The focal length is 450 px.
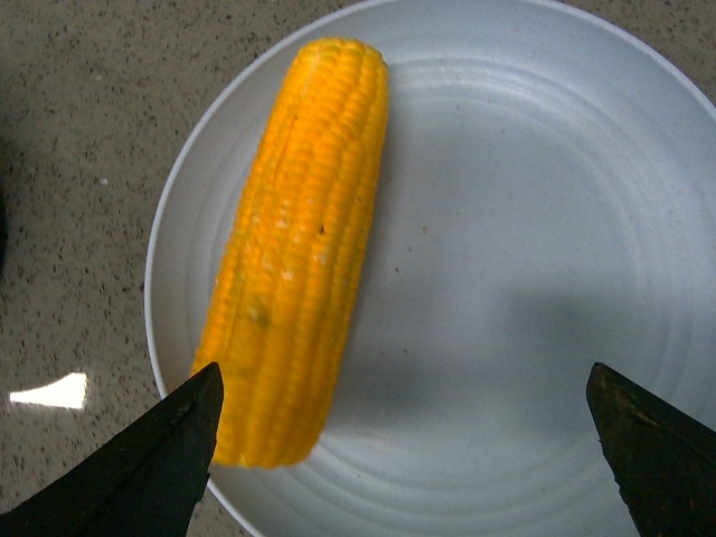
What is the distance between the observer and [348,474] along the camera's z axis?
173mm

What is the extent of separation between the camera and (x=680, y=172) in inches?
6.36

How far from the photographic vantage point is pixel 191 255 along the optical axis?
0.582 feet

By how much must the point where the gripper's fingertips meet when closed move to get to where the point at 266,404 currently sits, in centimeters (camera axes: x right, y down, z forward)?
(-3.7, 1.9, 4.0)

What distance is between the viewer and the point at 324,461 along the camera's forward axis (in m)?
0.174

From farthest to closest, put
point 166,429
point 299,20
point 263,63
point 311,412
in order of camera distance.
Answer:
point 299,20 → point 263,63 → point 311,412 → point 166,429

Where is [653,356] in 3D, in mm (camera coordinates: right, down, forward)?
(110, 31, 164)

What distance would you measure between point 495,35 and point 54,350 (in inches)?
9.16

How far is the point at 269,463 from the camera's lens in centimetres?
14.4

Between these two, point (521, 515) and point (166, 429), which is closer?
point (166, 429)

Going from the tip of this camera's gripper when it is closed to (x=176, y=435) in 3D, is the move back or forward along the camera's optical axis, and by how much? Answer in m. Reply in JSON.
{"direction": "back", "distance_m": 0.021}

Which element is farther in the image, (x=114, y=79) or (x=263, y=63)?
(x=114, y=79)

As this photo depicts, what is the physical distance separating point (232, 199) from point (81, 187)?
0.083 m

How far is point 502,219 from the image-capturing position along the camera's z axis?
0.584ft

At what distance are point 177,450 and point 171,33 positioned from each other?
20.4 centimetres

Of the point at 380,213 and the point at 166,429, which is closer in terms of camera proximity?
the point at 166,429

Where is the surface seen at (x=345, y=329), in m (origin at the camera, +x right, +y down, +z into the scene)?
(-0.005, 0.019, 0.155)

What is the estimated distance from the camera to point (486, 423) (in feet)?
0.560

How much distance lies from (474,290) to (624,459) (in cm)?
9.3

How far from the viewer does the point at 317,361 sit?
147mm

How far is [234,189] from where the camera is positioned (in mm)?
183

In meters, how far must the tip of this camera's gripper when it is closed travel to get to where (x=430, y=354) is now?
0.079

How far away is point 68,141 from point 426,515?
23.1 cm

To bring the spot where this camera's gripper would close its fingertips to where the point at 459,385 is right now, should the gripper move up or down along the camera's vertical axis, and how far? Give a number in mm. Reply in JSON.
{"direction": "down", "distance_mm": 21}

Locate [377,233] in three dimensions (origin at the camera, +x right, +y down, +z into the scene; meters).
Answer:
(0.008, -0.017, 0.183)

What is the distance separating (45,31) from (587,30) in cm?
24.9

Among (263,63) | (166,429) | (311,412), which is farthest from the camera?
(263,63)
